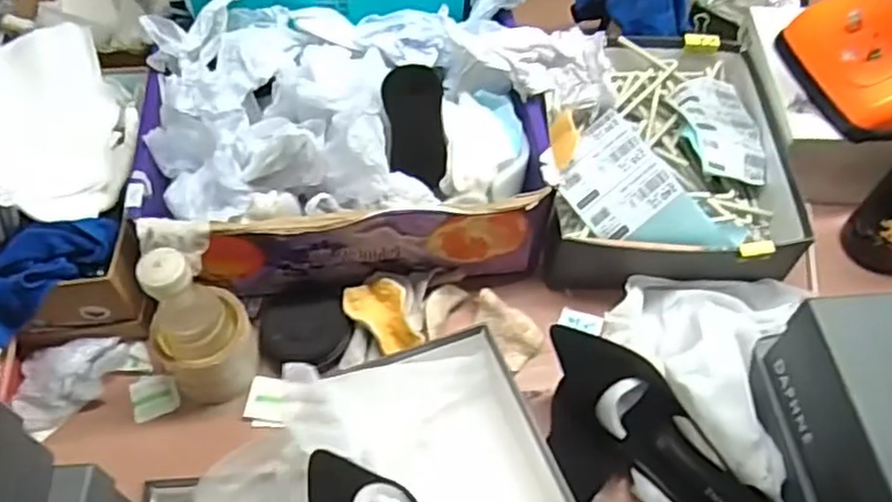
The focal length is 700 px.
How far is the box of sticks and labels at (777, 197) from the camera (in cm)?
81.2
